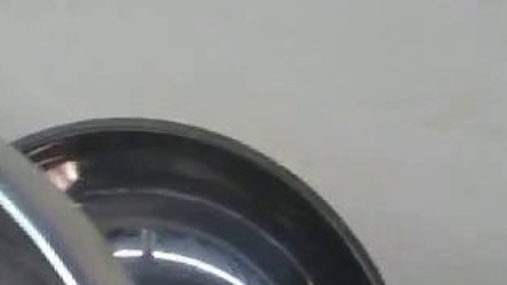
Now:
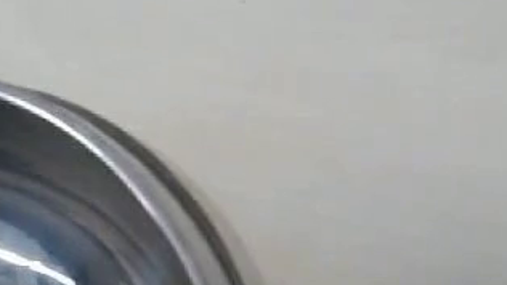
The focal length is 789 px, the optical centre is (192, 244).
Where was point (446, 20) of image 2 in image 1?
[405, 92]
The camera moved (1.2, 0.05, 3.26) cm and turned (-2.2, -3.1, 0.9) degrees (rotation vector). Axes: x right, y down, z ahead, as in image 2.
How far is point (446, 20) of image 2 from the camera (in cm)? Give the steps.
In image 1: (405, 92)
Lens distortion: small
Without the rotation = (405, 92) rotated by (2.2, 3.1, -0.9) degrees = (451, 54)
Disparity in y = 54 − 20 = 34 px
Pixels from centre = 54 − 244 = -190 px
Depth = (focal length × move down − pixels from centre × move ahead) / disparity = (789 × 0.05 − (-190) × 3.26) / 34 = (39.45 − (-619.4)) / 34 = 658.85 / 34 = 19.4 cm
